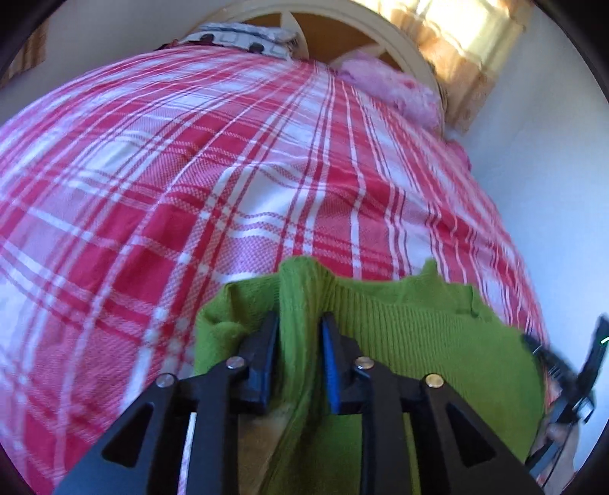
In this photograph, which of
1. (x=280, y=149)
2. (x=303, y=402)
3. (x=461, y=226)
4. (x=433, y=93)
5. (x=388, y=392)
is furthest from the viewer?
(x=433, y=93)

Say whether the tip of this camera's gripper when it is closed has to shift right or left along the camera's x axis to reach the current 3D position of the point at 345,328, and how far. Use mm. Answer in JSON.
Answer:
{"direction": "right", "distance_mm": 28}

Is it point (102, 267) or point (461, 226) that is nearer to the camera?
point (102, 267)

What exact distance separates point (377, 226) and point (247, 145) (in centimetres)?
15.5

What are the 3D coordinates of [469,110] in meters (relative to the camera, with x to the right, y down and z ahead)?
(1.210, -1.048, 1.047)

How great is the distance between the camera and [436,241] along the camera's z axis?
0.247 metres

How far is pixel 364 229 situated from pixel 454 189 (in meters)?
0.408

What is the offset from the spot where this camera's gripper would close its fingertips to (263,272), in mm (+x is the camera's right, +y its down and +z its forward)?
(-22, -27, 16)

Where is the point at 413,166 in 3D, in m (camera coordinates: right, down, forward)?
(0.222, -0.178, 0.381)

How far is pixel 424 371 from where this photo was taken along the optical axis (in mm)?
130

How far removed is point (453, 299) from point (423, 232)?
3.64 inches

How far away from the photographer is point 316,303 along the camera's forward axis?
118 millimetres

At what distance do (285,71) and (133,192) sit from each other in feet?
2.380

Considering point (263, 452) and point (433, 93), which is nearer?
point (263, 452)

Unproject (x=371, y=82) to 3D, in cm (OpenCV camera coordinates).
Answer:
(34.5, -82.7, 81.8)

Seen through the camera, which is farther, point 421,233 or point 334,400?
point 421,233

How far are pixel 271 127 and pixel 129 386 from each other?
0.986 ft

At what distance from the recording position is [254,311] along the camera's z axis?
11.6 cm

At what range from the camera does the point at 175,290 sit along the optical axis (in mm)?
119

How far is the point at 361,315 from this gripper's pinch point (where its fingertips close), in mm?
42

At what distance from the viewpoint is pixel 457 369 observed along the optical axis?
0.137 meters

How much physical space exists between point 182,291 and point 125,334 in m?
0.042

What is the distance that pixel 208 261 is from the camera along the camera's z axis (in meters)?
0.137

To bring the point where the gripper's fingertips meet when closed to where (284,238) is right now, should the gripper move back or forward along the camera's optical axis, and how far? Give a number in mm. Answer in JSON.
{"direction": "forward", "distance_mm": 36}

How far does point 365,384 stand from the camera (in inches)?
2.71

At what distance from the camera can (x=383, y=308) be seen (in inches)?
5.87

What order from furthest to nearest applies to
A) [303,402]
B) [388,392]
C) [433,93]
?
[433,93] → [303,402] → [388,392]
